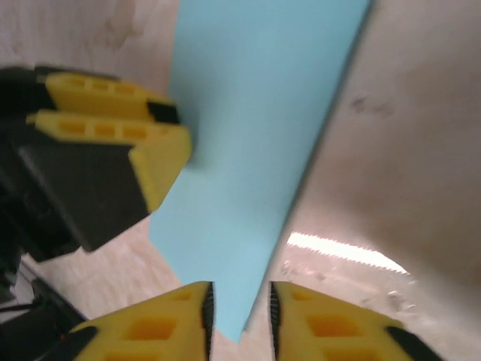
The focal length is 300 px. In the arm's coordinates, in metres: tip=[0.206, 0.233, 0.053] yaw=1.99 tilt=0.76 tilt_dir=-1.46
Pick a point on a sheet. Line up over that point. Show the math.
Sheet: at (255, 128)
Where the gripper would land: (310, 249)
Gap right in the picture ~ -0.029 m
Gap up in the picture ~ 0.049 m
Picture right, in the arm's axes = (cos(yaw), sin(yaw)) = (cos(1.99), sin(1.99)) = (-0.407, 0.913)
Picture up, in the arm's axes = (-sin(yaw), cos(yaw)) = (-0.913, -0.407)
Move = gap right * picture right + gap up * picture up = -0.029 * (-0.407, 0.913) + 0.049 * (-0.913, -0.407) = (-0.033, -0.046) m
New position = tip + move = (0.206, 0.233) + (-0.033, -0.046) = (0.173, 0.187) m
Distance to move = sqrt((-0.033)**2 + (-0.046)**2) = 0.057 m
Lined up before moving (within 0.02 m)? 0.057 >= 0.02, so no
